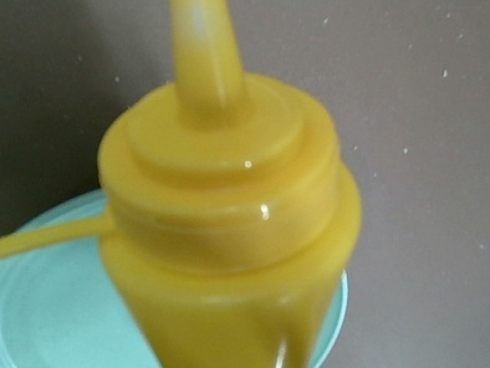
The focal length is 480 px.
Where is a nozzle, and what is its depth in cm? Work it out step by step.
Location: (209, 75)
Endpoints: (172, 18), (228, 11)
Apparent size = sqrt((228 - 172)^2 + (18 - 11)^2) = 56 px
Physical size: about 2.3 cm
Distance from the camera = focal length * physical size / apparent size = 480 * 2.3 / 56 = 19.7 cm
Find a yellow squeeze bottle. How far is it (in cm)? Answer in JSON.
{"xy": [234, 209], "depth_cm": 14.4}
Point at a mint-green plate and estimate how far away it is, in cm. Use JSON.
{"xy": [39, 340], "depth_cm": 24.1}
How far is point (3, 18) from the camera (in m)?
0.173
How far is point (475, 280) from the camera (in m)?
0.373
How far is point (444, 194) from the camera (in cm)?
31.0
